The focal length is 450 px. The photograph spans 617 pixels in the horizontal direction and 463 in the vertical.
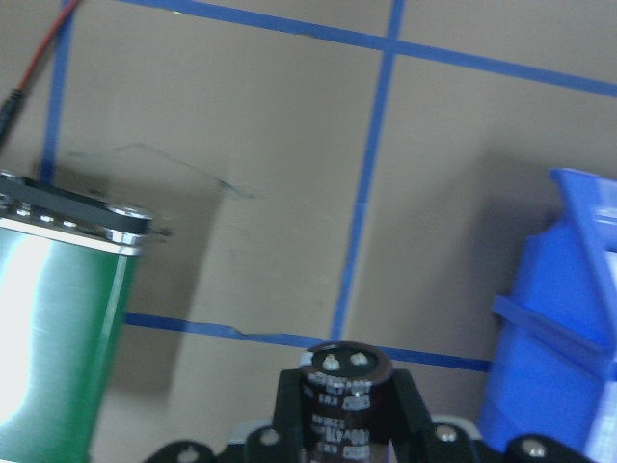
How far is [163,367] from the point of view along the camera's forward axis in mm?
354

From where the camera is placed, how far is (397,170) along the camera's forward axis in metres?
0.351

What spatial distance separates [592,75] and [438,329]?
238 mm

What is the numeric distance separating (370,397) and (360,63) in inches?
10.69

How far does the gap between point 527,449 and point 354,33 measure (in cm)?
30.7

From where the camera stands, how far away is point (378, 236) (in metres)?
0.356

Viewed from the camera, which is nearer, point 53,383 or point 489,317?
point 53,383

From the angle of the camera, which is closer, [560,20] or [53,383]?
[53,383]

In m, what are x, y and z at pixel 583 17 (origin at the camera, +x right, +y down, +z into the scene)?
(0.211, -0.165, 0.347)

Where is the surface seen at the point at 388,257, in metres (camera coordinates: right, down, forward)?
(0.059, 0.023, 0.359)

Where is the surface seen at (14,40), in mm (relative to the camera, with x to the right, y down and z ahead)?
(-217, -136, 319)

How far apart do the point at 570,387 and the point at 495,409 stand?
3.73 inches

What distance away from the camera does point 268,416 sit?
36.7 centimetres

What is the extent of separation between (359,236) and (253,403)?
16.2 cm

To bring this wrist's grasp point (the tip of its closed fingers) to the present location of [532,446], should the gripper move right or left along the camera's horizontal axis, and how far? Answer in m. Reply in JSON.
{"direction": "right", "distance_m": 0.040}

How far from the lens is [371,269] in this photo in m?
0.359

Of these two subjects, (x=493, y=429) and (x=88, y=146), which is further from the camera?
(x=493, y=429)

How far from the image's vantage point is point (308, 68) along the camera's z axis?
33.7 cm

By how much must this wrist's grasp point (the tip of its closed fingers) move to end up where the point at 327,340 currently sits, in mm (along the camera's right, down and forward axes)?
(0, 32, 203)

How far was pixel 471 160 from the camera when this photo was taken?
0.354 metres

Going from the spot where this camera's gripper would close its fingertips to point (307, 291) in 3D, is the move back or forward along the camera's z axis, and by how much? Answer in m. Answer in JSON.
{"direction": "forward", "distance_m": 0.197}

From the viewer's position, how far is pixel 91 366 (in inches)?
11.11

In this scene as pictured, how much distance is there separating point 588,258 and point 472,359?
13.7cm

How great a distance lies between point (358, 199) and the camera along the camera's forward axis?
13.82 inches

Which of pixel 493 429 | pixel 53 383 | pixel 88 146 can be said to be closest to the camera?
pixel 53 383

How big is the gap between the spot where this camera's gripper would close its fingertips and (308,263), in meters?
0.198

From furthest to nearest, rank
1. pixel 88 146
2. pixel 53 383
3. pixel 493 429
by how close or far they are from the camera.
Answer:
pixel 493 429
pixel 88 146
pixel 53 383
